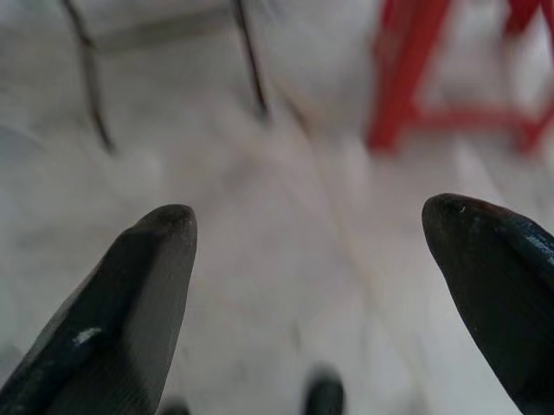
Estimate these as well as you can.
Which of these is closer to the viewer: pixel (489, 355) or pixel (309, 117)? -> pixel (489, 355)
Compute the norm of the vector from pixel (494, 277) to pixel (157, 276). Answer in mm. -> 68 mm
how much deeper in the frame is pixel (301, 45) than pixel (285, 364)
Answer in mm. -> 249 mm
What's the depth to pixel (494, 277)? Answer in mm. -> 71 mm
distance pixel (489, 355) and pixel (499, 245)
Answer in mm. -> 26 mm
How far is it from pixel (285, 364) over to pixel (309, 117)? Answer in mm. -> 544 mm
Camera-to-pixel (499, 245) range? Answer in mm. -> 69 mm
